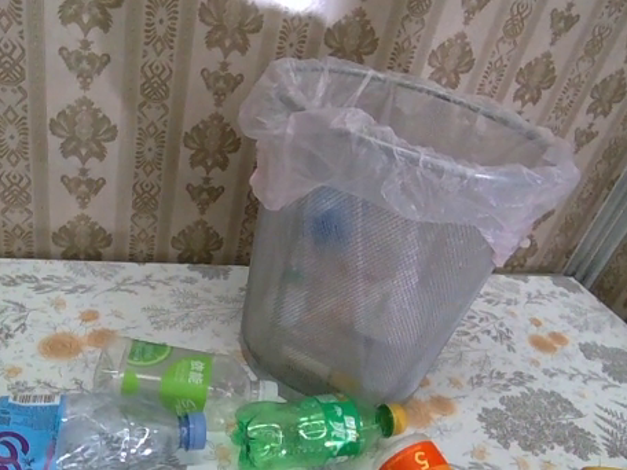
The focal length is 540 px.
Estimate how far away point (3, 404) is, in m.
0.402
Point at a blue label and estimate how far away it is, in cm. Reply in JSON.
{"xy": [22, 447], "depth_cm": 37.8}
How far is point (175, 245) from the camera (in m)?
0.693
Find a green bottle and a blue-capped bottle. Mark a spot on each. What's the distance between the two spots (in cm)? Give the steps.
Green bottle: pixel (315, 432), depth: about 44.8 cm
Blue-capped bottle: pixel (65, 443), depth: about 39.1 cm
Gap across the image: about 18.7 cm
Depth gap = 44.8 - 39.1 = 5.7 cm
Straight-line distance = sqrt(gap across the image^2 + depth gap^2) = sqrt(18.7^2 + 5.7^2) = 19.5 cm
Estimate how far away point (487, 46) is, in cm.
66.2
